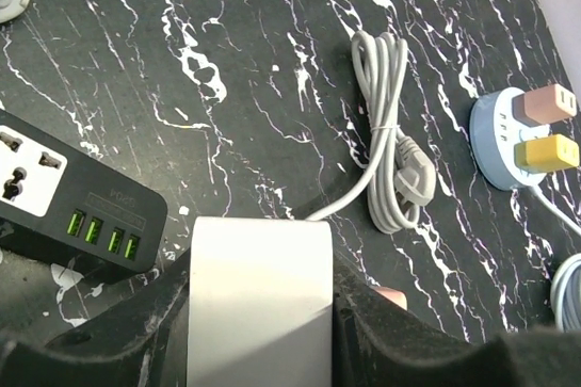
(1) If a printed copy of the photo were rotated by 180 degrees once, where would the yellow cube plug located at (544, 155) be, right or left?
Solution: left
(2) Which border of the image, right or left, is nearer to the yellow cube plug located at (544, 155)?
Solution: right
